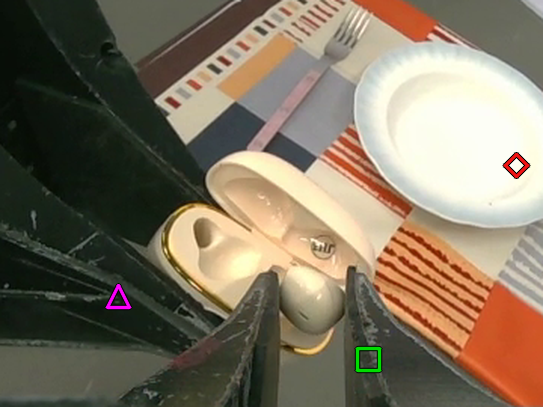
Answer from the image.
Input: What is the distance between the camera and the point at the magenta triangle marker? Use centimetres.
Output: 15.1
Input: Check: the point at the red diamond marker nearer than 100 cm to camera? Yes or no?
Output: yes
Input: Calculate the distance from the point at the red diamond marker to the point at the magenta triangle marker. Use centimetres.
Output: 45.6
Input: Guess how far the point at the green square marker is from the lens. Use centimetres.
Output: 9.0
